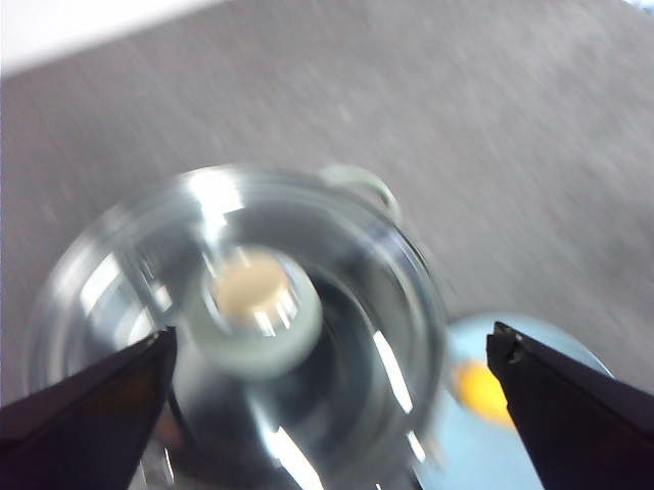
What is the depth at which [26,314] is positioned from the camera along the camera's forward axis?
1.352ft

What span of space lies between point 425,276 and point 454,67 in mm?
409

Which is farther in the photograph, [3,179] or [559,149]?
[559,149]

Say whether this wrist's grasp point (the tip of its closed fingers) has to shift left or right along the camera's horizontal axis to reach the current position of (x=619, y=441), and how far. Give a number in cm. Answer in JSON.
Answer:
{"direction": "right", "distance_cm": 5.1}

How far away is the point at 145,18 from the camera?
0.61 meters

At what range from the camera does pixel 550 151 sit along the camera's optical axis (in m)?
0.56

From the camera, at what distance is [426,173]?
526 millimetres

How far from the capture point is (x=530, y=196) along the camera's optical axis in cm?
52.2

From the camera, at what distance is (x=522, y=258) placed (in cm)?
48.1

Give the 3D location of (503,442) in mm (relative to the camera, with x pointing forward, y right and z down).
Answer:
(386, 139, 163)

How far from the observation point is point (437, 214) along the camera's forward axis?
1.638ft

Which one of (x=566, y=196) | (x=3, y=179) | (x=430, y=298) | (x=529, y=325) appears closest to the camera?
(x=430, y=298)

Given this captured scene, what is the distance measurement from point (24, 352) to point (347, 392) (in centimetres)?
28.0

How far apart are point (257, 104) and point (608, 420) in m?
0.53

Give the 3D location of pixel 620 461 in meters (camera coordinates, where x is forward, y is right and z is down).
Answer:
(0.083, 0.051, 0.039)

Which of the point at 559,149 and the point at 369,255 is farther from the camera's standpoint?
the point at 559,149

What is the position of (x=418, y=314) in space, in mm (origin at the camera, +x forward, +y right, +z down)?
(305, 55, 46)

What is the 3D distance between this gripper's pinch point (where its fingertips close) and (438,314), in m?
0.18

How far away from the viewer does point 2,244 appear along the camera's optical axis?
0.44m

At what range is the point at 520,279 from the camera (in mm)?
470

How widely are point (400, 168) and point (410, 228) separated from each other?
0.08 meters

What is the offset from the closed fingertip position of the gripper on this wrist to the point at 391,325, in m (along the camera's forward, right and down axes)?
(0.204, 0.041, 0.031)

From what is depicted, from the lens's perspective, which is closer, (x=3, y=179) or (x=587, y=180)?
(x=3, y=179)

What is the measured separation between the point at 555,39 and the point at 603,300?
405 millimetres

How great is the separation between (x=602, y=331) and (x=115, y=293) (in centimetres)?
42.9

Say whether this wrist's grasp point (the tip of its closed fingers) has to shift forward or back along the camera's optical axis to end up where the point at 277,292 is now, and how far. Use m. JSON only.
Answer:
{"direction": "forward", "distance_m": 0.100}

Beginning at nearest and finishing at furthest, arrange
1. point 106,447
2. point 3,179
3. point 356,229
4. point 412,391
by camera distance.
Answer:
point 106,447, point 412,391, point 356,229, point 3,179
